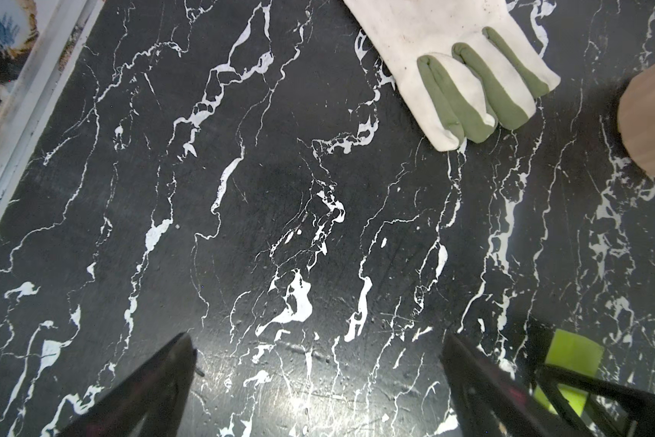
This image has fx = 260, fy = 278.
In the wrist view, the vertical jog that puts the tool tip in line with the glove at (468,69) is 8.5 cm up.
The gripper is lined up with the lime green block once it moves 20.9 cm right and 11.1 cm down.
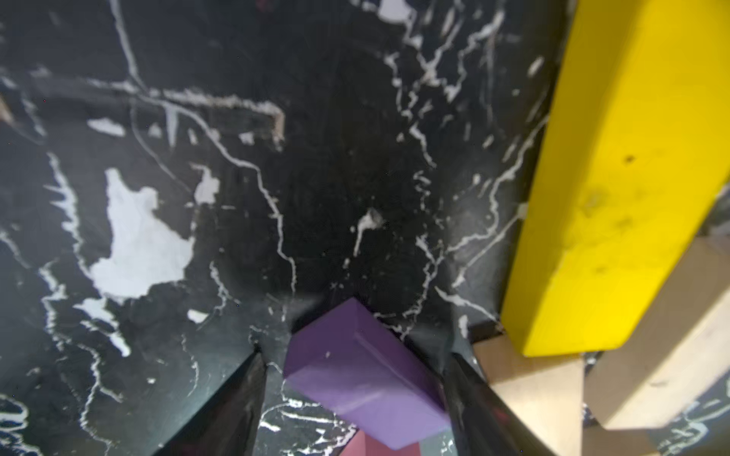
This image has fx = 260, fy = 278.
In the wrist view, the vertical jog that puts the tool tip in line with the purple block at (348,366) is 1.8 cm up.
The gripper is lined up with the yellow block at (632,173) once it moves 5.4 cm right and 7.4 cm up.
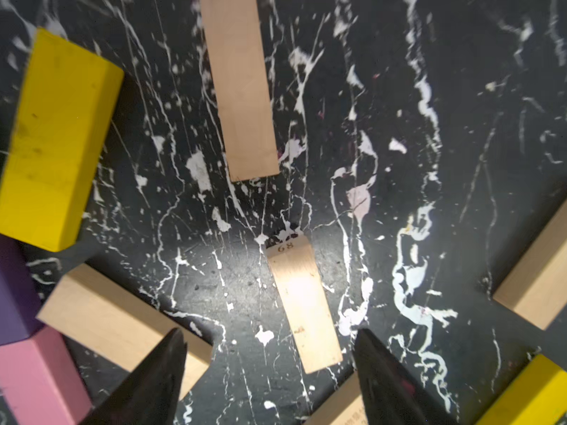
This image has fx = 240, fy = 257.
In the wrist view, the vertical jog that puts the tool tip in line with the pink block is 4.3 cm down.
